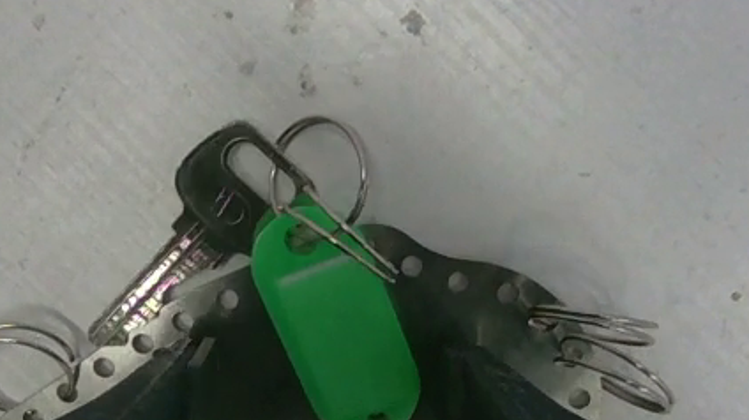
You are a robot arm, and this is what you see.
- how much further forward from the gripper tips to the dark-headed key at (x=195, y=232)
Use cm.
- Roughly 1.8 cm.
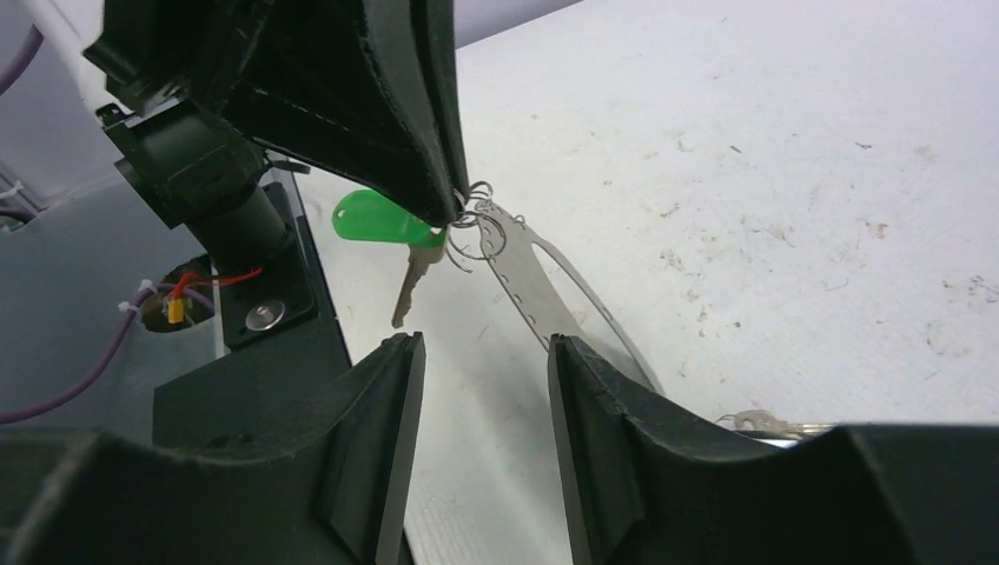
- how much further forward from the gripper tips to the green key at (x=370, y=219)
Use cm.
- Roughly 6.3 cm.
